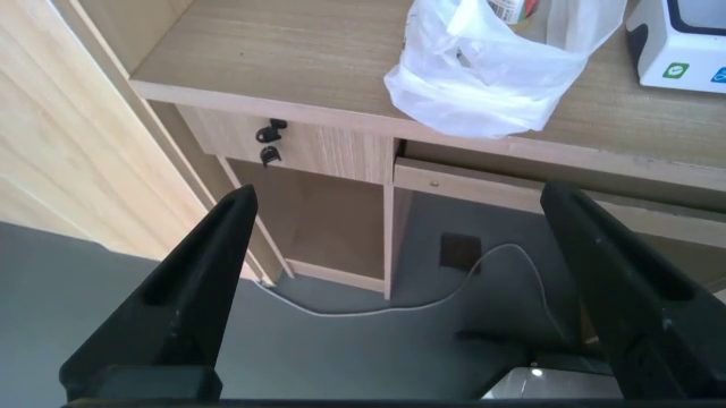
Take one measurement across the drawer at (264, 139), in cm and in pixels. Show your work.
True size ≈ 28.9 cm
Endpoints: (189, 127), (392, 161)
Size in the image = √((392 - 189)² + (161 - 127)²) = 206 px
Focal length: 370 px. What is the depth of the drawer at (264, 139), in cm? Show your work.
Distance = focal length · true size / size in the image = 370 · 28.9 / 206 = 51.9 cm
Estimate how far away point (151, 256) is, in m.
1.05
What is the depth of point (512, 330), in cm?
97.1
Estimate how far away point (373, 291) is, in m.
1.04
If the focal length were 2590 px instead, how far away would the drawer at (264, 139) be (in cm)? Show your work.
Distance = focal length · true size / size in the image = 2590 · 28.9 / 206 = 363.4 cm
